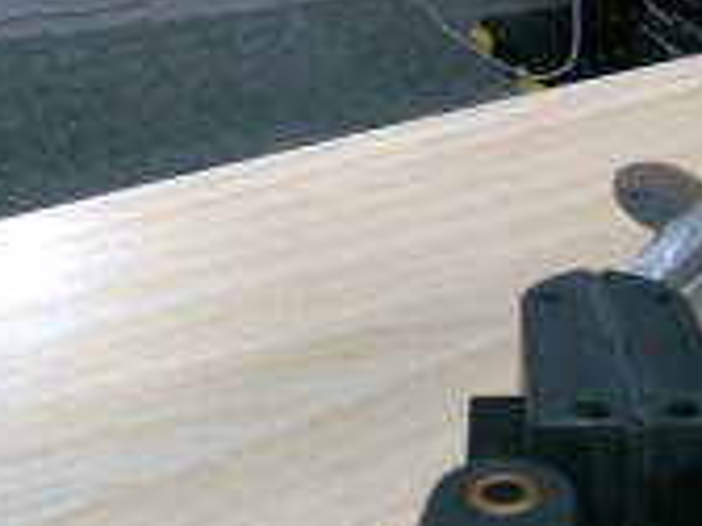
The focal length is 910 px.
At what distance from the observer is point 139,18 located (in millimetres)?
1558

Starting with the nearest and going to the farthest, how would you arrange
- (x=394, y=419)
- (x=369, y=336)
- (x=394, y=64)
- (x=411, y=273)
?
(x=394, y=419), (x=369, y=336), (x=411, y=273), (x=394, y=64)

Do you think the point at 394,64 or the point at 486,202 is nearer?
the point at 486,202

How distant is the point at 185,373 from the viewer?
0.301 m

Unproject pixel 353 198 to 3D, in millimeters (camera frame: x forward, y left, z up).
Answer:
(366, -3, 26)

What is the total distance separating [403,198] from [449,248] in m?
0.031

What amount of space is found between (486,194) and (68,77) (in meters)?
1.177

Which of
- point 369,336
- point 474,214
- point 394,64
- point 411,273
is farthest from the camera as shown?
point 394,64

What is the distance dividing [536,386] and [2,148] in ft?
4.326

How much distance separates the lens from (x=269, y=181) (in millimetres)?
369

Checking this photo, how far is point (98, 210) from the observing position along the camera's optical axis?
1.146ft

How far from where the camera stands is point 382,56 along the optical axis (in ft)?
5.128

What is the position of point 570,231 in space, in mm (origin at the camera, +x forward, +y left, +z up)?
(365, -91, 13)

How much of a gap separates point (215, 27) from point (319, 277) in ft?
4.279

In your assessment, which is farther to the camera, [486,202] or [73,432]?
[486,202]

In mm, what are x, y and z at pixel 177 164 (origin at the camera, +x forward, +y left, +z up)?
(1322, 230, 135)

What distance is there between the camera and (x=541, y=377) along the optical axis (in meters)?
0.089

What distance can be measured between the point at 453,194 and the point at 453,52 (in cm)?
127.6

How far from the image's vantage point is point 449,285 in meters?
0.338

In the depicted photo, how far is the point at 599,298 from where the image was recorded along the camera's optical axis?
11.8 centimetres

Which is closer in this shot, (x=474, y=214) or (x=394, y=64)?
(x=474, y=214)

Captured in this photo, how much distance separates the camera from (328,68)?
151.9 cm

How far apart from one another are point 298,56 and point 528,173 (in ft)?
3.921
